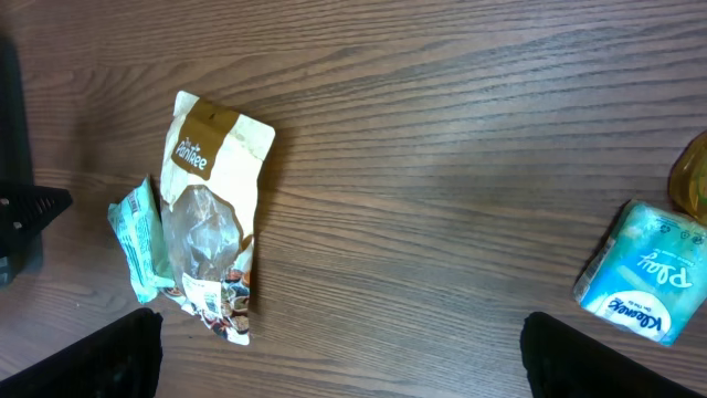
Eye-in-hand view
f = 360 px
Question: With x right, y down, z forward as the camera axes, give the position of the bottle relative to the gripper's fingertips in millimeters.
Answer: [203, -48, 117]

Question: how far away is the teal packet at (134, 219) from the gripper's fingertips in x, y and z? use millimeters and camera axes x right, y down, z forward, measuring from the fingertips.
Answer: [-236, -11, 295]

